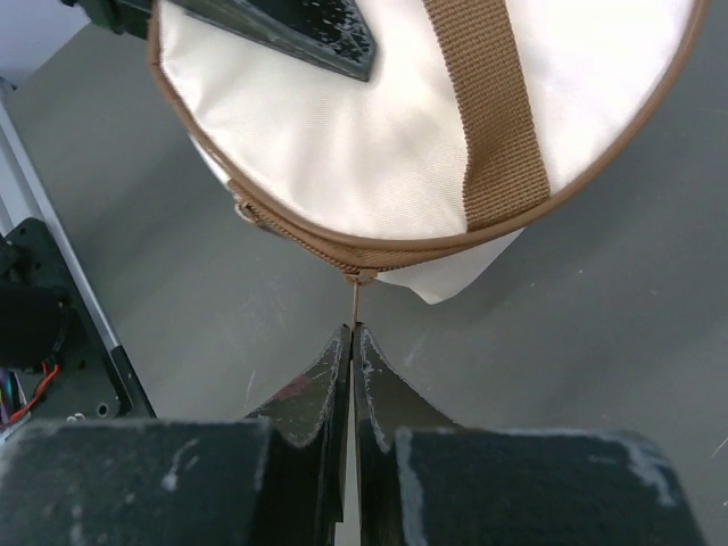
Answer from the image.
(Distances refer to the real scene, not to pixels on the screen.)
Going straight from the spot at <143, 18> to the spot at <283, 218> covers 0.075 m.
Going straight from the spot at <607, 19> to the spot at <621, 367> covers 0.186 m.
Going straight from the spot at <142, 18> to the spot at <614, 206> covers 0.253 m.
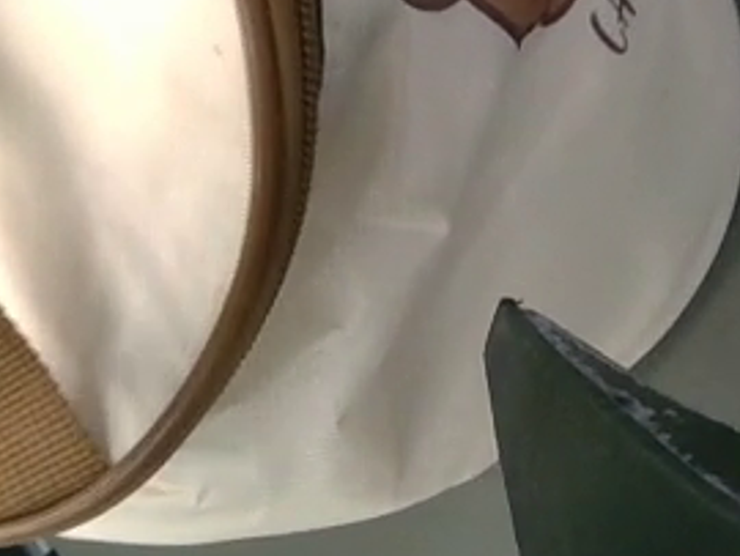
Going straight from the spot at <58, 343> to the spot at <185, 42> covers 0.047 m.
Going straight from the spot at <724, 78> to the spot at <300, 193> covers 0.143 m.
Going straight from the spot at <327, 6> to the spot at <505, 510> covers 0.188 m.
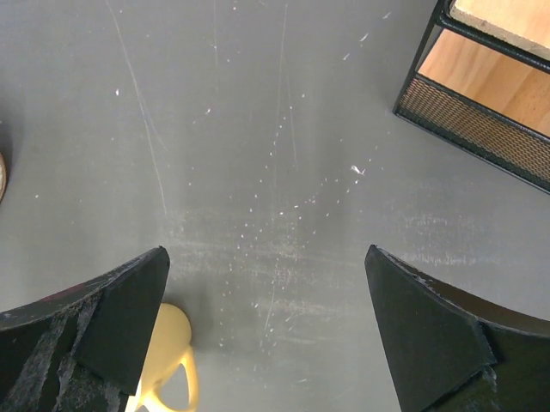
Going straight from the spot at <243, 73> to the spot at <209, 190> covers 0.123 m.
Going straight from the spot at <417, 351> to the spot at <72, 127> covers 0.420 m.
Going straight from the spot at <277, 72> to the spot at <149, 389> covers 0.299 m.
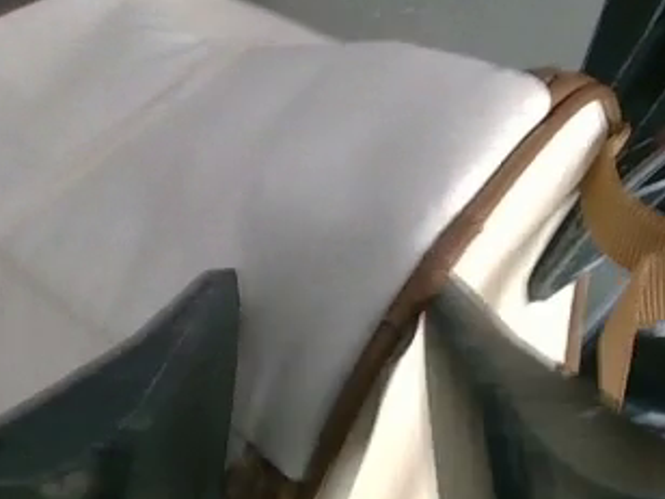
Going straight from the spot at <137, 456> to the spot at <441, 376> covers 0.052 m.
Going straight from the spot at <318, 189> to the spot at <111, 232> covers 0.051 m.
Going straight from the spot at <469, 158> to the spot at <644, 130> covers 0.088 m.
